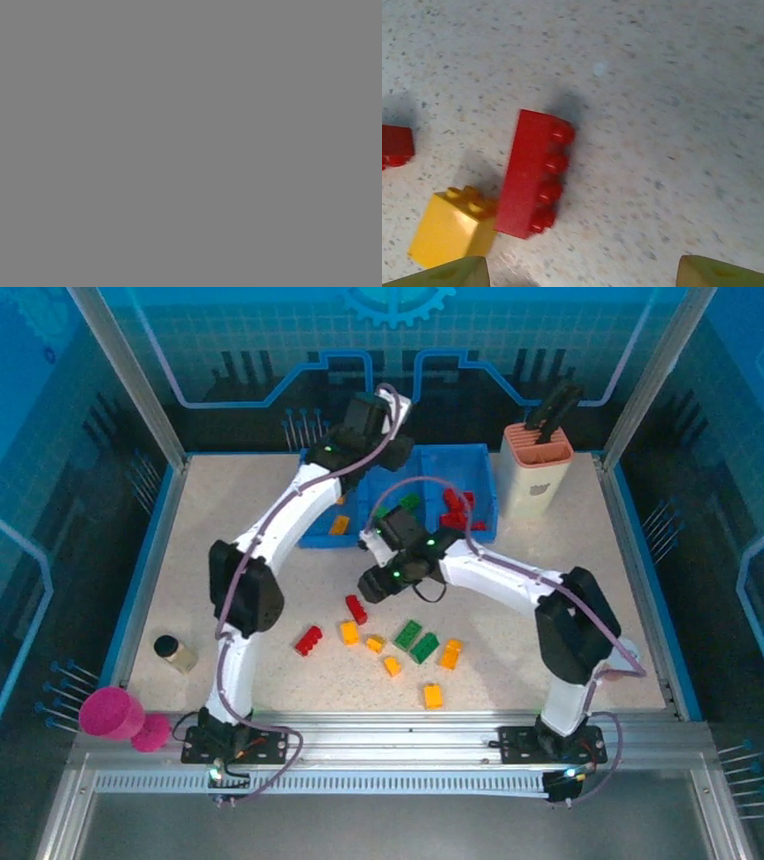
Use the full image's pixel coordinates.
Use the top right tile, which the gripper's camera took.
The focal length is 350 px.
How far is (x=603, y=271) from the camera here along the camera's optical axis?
194 mm

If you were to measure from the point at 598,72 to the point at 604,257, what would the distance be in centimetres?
10.4

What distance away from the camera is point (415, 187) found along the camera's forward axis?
226 millimetres

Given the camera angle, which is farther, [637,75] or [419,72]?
[419,72]

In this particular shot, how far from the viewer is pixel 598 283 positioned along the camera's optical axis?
19.4 centimetres

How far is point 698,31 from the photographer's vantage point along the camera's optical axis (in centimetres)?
18.7

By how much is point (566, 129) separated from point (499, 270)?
9.7cm

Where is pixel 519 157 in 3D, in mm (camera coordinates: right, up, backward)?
(-27, -7, -176)

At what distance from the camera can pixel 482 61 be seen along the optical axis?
8.59 inches

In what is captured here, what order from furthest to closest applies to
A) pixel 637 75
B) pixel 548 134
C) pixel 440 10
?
1. pixel 440 10
2. pixel 637 75
3. pixel 548 134

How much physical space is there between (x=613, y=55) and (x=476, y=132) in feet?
0.310

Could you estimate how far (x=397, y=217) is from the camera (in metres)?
0.228

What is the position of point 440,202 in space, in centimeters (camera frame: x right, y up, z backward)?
(-7.0, -3.1, -18.6)

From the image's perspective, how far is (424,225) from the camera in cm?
18.7

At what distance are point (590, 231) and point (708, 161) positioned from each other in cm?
7.5

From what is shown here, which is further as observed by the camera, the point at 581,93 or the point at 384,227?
the point at 384,227

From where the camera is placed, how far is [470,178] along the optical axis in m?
0.217
